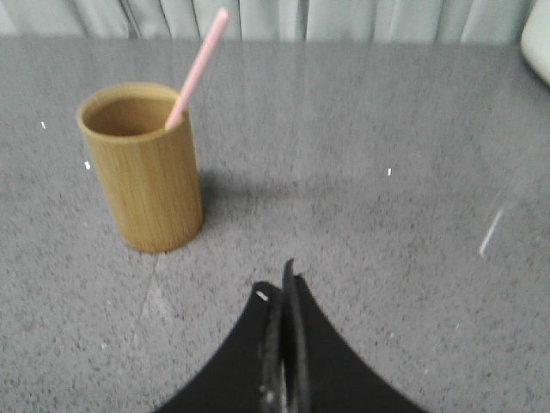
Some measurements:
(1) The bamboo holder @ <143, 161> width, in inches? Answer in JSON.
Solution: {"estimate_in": 3.0}
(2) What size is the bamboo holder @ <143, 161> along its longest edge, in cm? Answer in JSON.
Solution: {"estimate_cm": 14.7}
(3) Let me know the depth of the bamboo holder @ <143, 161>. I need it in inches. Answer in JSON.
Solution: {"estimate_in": 12.3}
